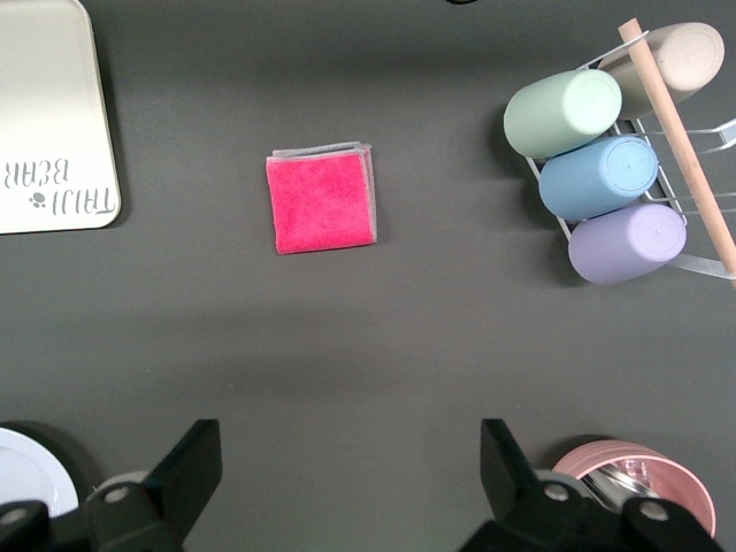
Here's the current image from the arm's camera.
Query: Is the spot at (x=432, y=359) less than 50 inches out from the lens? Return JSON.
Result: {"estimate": true}
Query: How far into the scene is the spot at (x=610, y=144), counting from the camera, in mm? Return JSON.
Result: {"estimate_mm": 381}
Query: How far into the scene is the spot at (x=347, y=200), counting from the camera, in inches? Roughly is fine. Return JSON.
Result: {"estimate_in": 21}
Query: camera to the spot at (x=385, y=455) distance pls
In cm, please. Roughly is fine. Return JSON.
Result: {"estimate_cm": 60}
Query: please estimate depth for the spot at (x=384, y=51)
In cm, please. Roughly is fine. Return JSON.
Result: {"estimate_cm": 51}
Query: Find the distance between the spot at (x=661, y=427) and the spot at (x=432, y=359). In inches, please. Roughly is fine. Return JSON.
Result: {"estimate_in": 13}
